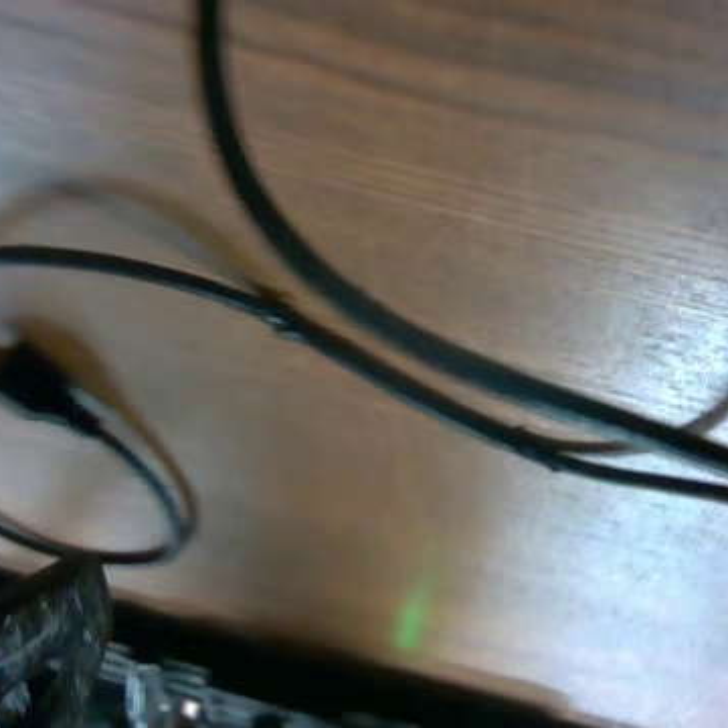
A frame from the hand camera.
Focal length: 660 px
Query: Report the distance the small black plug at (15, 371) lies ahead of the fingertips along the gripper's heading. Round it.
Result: ~14cm
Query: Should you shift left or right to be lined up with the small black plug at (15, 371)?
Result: Left
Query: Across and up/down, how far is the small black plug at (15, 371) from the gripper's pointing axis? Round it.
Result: Left: 15cm / down: 3cm
